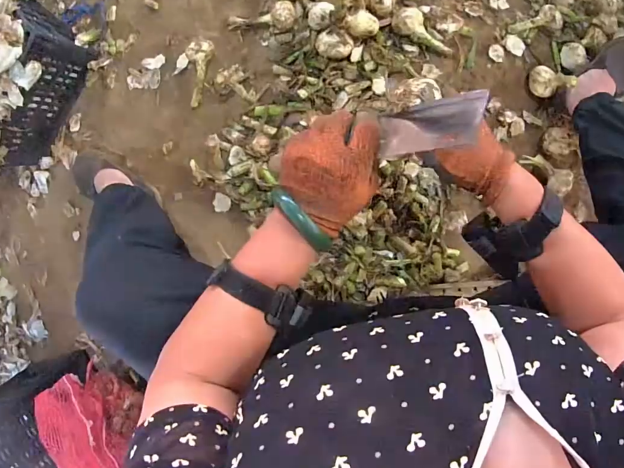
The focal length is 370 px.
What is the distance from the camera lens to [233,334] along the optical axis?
29.0 cm

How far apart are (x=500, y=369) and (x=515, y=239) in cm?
16.5

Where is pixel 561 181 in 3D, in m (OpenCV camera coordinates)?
(0.423, -0.090, 0.523)

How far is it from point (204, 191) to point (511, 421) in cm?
59.4

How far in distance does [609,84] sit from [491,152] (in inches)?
15.75

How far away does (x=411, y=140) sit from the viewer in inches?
10.74

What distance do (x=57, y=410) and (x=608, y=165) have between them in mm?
842

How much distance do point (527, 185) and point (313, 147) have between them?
0.185 metres

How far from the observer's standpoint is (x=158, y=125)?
2.092 feet

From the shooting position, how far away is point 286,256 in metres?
0.322

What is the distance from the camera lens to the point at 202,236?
672 millimetres

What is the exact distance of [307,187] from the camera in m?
0.313

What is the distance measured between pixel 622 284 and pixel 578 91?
37.3 centimetres

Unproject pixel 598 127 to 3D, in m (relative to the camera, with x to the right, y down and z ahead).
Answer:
(0.398, -0.149, 0.387)

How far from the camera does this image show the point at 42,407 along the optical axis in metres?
0.391

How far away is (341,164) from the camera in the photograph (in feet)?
0.952

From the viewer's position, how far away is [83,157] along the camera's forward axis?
67.1 centimetres

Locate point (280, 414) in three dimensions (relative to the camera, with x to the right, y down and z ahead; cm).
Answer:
(-1.8, 9.7, 18.3)
